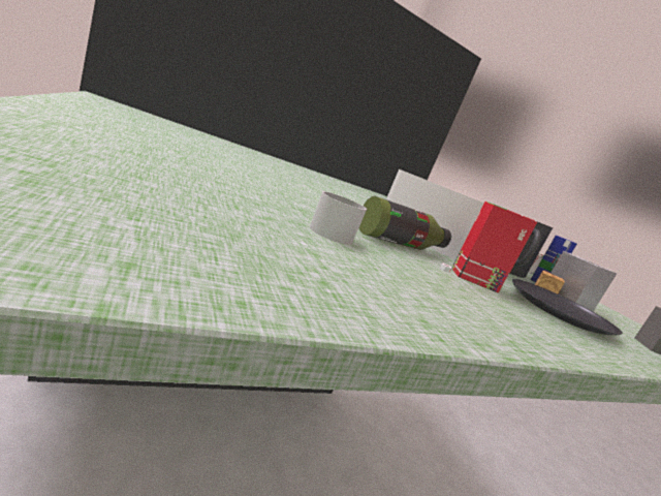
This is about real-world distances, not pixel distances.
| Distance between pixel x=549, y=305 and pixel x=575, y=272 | 5.2 inches |
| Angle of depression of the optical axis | 15 deg |
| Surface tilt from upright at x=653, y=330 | 0 deg |
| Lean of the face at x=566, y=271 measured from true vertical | 0 deg |
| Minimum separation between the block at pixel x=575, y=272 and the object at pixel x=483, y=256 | 7.5 inches |
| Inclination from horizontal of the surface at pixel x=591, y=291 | 90 deg |
